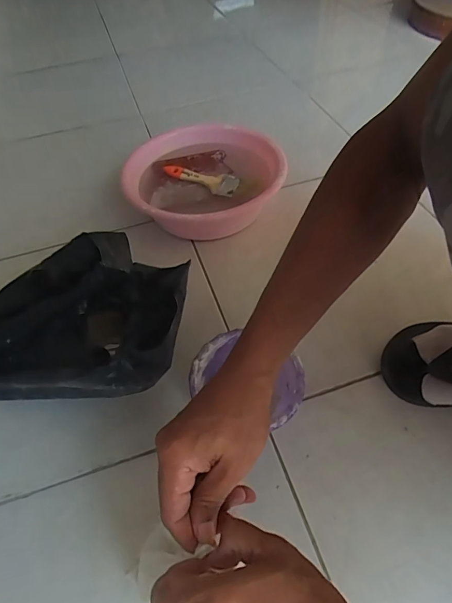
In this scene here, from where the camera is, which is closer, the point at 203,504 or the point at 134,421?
the point at 203,504

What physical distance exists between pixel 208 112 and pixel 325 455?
0.972m

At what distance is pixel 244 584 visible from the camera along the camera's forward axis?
237 millimetres

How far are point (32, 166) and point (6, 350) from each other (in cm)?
63.7

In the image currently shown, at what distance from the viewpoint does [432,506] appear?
43.0 cm

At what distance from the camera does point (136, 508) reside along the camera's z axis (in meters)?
0.439

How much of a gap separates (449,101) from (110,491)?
461mm

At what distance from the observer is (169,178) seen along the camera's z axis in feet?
2.360

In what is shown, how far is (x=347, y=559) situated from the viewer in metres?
0.401

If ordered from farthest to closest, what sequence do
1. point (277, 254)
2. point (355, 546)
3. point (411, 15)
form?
1. point (411, 15)
2. point (277, 254)
3. point (355, 546)

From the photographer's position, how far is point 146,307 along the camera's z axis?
47.6cm

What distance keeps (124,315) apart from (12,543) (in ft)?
0.850

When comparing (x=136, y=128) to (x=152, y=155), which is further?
(x=136, y=128)

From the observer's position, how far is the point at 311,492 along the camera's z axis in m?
0.440

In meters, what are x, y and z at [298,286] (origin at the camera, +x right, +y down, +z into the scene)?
(0.058, -0.012, 0.328)

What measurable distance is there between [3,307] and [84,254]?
0.118m

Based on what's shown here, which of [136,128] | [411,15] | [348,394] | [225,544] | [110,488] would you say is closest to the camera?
[225,544]

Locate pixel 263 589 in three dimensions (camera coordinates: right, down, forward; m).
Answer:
(0.021, 0.164, 0.236)

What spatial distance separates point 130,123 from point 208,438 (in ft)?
3.064

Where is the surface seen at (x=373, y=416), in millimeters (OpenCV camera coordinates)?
(176, 137, 488)

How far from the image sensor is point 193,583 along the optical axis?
0.809 ft

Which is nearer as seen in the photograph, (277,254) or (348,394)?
(348,394)

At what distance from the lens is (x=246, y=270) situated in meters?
0.678
